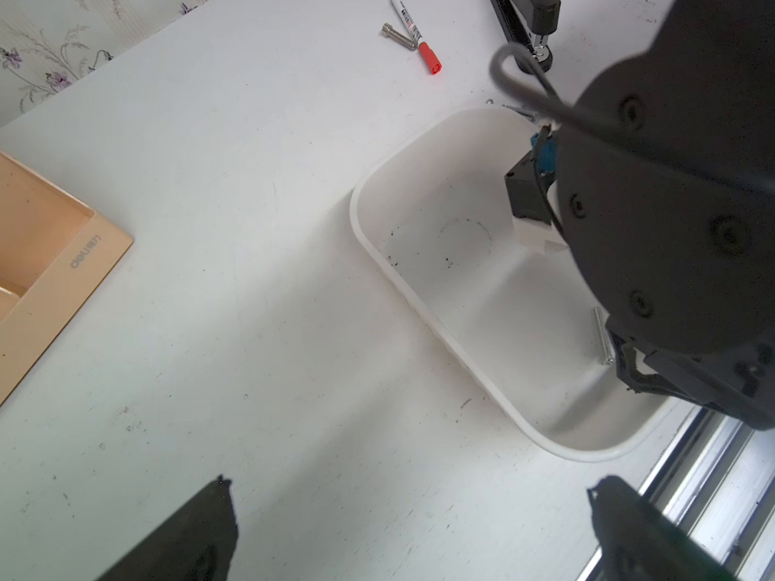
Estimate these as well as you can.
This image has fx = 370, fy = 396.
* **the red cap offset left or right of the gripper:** Right by 0.009 m.
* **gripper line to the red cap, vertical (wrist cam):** Up by 0.123 m.
